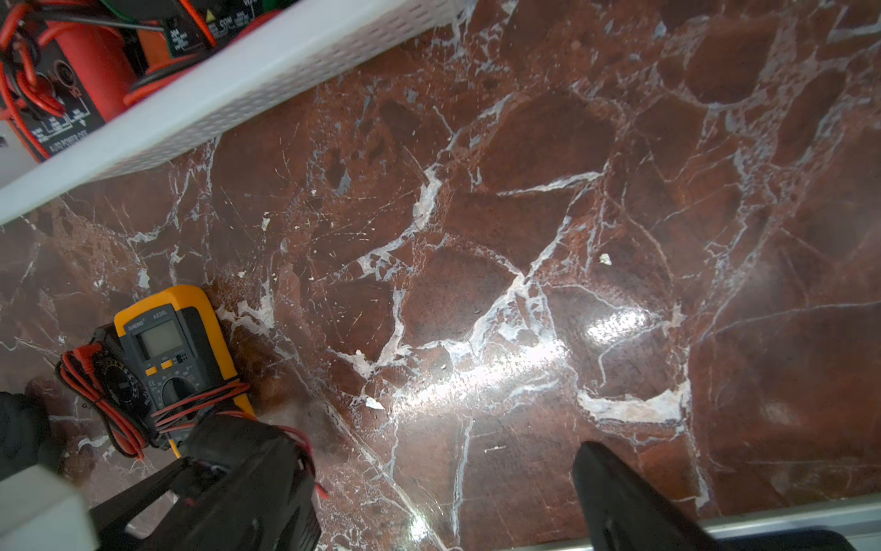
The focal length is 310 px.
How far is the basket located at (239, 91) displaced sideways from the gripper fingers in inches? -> 2.7 to the left
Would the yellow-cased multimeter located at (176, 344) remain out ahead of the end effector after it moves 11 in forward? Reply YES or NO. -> NO
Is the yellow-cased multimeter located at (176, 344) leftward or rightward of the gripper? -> left
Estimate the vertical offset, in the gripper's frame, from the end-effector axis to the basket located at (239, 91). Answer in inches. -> 3.7 up
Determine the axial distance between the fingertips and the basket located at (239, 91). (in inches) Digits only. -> 2.4
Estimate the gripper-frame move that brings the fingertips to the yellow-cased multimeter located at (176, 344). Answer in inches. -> 8.3 to the left, then 2.9 down, then 5.6 forward
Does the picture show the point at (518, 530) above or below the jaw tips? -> below
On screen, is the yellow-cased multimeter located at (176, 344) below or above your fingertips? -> above
